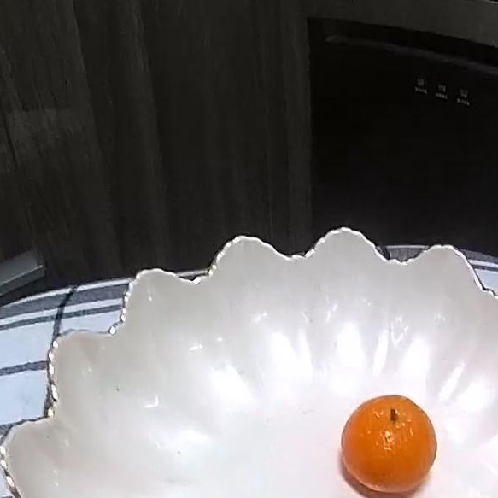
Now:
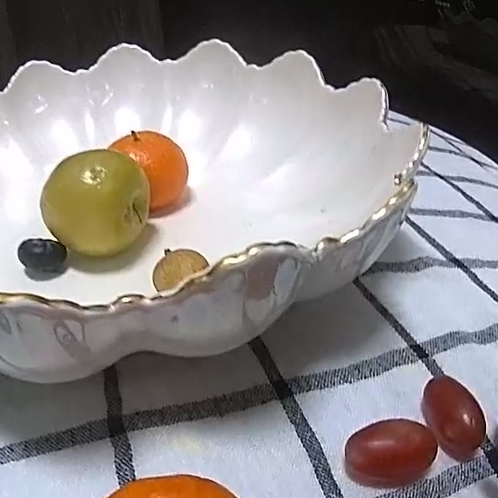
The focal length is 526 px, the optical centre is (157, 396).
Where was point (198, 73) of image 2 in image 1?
[430, 296]
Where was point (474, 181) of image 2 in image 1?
out of view
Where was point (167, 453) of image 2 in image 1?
out of view
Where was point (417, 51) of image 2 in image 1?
out of view
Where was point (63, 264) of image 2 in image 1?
out of view
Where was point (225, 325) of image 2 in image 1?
out of view
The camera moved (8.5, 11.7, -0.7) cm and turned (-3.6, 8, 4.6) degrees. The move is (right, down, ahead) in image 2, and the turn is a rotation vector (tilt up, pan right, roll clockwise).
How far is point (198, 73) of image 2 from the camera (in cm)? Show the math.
Match in image 1: (430, 296)
Lens distortion: too large to triangulate
Estimated depth: about 29.0 cm
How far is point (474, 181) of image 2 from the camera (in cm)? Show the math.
Match in image 1: out of view, so can't triangulate
Estimated depth: about 26.8 cm
